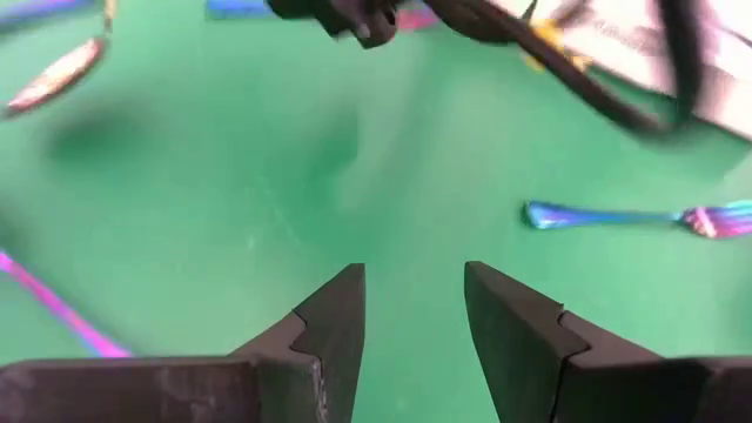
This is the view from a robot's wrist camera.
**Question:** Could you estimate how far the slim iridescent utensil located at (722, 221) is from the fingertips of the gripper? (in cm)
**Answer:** 30.8

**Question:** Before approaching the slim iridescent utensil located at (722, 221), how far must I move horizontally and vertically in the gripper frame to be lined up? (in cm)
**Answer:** right 25.0, down 4.6

